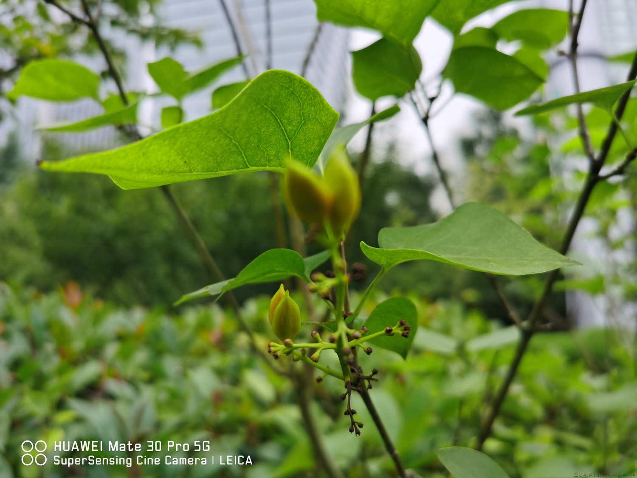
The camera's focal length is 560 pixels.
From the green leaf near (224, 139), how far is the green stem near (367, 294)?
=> 46 mm
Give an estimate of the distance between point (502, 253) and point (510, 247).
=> 2 mm
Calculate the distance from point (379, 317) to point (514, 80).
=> 89 mm
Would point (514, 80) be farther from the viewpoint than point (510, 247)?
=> yes
